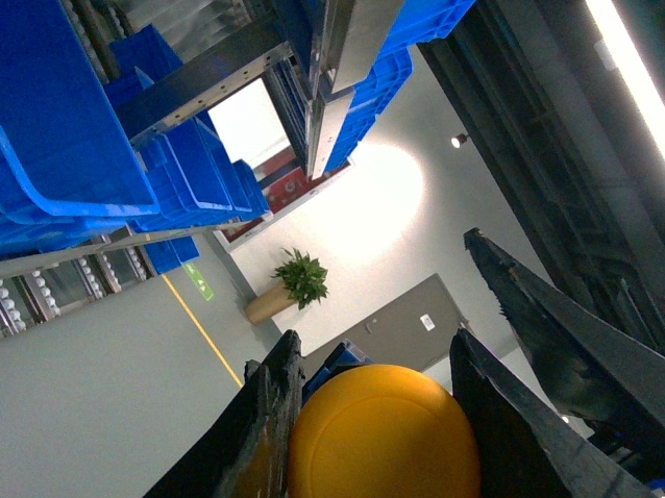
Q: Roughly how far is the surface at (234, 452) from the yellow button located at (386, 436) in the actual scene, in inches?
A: 1.1in
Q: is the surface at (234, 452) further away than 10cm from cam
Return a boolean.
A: False
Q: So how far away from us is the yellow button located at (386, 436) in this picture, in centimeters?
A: 7.3cm
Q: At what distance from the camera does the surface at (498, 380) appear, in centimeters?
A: 7.6cm
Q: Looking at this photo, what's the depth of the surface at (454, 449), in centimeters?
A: 7.2cm
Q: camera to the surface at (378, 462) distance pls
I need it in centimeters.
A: 7.2cm
